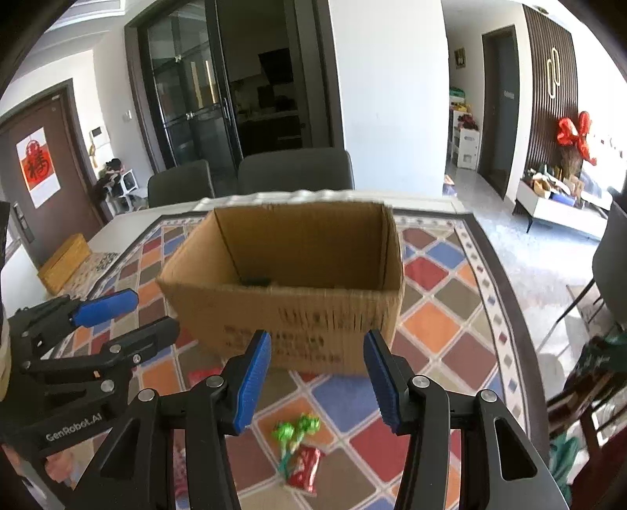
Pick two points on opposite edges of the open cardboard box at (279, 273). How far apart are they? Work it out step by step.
Physical size ≈ 19.4 cm
Edge pixels: (278, 367), (281, 203)
Size in the image = √((281 - 278)² + (367 - 203)²) = 164 px
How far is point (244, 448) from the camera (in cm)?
20.6
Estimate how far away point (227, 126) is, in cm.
133.2
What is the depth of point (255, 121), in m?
2.871
